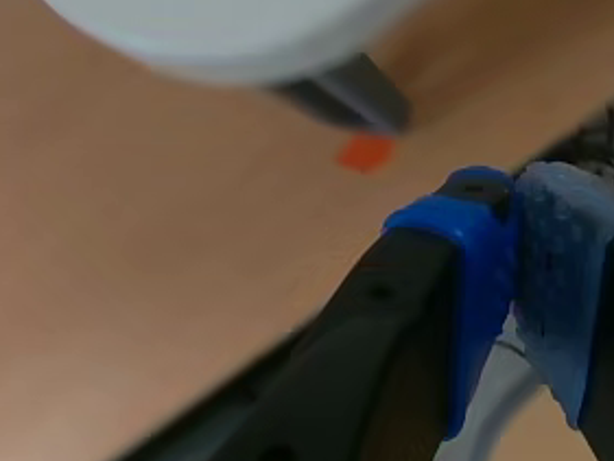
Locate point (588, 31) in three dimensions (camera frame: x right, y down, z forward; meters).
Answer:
(0.131, -0.093, 0.383)

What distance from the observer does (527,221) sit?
0.408 feet

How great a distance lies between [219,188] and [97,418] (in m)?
0.127

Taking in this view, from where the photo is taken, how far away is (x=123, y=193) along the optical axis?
1.466 ft

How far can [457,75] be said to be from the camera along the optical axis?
0.400 metres

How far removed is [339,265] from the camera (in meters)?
0.413

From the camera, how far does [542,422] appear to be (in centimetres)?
37.0

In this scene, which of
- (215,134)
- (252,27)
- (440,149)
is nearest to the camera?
(252,27)

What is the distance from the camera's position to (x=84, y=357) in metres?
0.449

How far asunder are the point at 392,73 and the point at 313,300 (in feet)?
0.377

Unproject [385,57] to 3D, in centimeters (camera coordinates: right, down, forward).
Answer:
(3.8, -8.3, 41.0)

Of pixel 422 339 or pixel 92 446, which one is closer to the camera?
pixel 422 339

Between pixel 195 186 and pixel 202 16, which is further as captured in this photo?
pixel 195 186

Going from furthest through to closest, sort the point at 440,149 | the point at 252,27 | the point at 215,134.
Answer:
the point at 215,134 > the point at 440,149 > the point at 252,27

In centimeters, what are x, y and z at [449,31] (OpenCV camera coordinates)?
(6.8, -9.5, 40.2)

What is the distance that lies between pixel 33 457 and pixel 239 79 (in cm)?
30.2

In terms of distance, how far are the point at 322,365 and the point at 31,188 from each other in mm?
405

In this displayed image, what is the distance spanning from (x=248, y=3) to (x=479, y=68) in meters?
0.221

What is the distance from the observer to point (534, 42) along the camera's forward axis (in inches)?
15.35

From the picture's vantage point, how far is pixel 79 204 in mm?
454

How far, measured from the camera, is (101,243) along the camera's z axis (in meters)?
0.449

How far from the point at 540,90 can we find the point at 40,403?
0.950 ft

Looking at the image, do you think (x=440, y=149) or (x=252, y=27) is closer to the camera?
(x=252, y=27)
